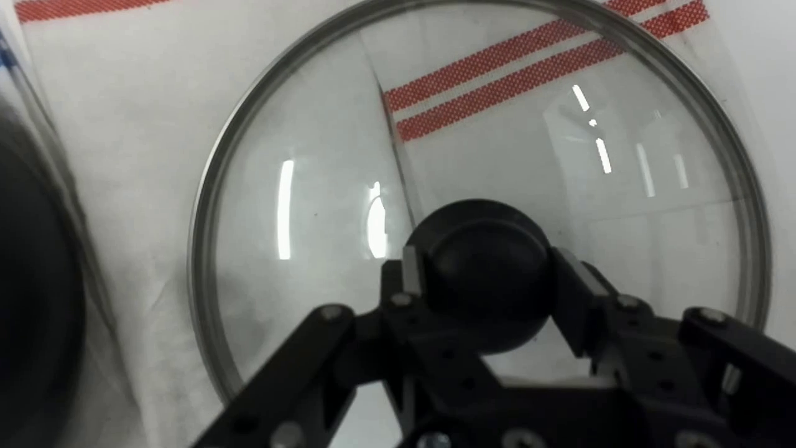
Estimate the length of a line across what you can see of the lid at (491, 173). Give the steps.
Actual span ≈ 23.9 cm
Opposite edges: (194, 214), (739, 139)
Span in the image = √((739 - 194)² + (214 - 139)²) = 550 px
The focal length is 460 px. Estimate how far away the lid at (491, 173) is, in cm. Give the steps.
Depth = focal length · actual span / span in the image = 460 · 23.9 / 550 = 20.0 cm
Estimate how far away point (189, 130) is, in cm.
21.1
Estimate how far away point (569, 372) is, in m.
0.205
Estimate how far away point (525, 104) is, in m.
0.203
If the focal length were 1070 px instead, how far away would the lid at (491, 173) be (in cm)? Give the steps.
Depth = focal length · actual span / span in the image = 1070 · 23.9 / 550 = 46.5 cm
